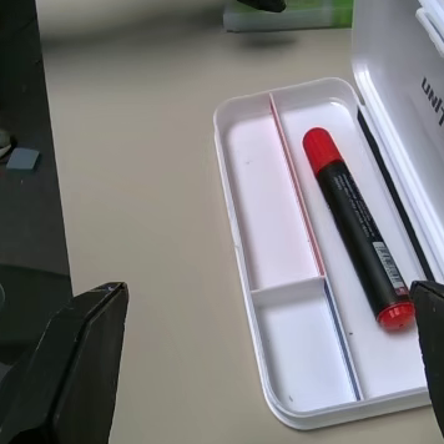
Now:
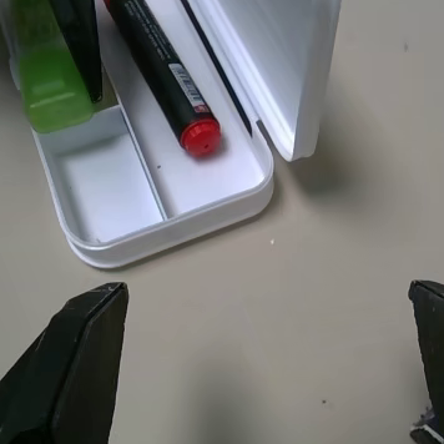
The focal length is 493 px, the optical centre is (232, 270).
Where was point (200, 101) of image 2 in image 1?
[400, 283]
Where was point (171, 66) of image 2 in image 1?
[375, 244]
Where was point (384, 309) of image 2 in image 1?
out of view
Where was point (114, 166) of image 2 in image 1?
[310, 327]
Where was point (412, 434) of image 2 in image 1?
out of view
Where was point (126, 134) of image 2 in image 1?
[324, 297]
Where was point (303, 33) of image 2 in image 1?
out of view
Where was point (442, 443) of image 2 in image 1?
out of view
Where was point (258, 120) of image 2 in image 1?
out of view
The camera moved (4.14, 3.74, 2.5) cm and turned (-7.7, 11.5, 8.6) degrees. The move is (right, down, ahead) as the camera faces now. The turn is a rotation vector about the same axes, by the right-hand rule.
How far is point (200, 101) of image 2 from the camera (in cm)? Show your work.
Match in image 1: (400, 283)
Lens distortion: small
Without the rotation = (400, 283) rotated by (7.7, -11.5, -8.6) degrees = (292, 200)
Parallax in y = 200 − 101 = 99 px
Pixels from centre = 200 − 270 = -70 px
Depth = (focal length × move down − pixels from centre × move ahead) / parallax = (493 × 3.74 − (-70) × 2.5) / 99 = (1843.82 − (-175)) / 99 = 2018.82 / 99 = 20.4 cm
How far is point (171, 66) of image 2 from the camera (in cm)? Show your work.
Match in image 1: (375, 244)
Lens distortion: small
Without the rotation = (375, 244) rotated by (7.7, -11.5, -8.6) degrees = (264, 165)
Parallax in y = 165 − 66 = 99 px
Pixels from centre = 165 − 270 = -105 px
Depth = (focal length × move down − pixels from centre × move ahead) / parallax = (493 × 3.74 − (-105) × 2.5) / 99 = (1843.82 − (-262.5)) / 99 = 2106.32 / 99 = 21.3 cm
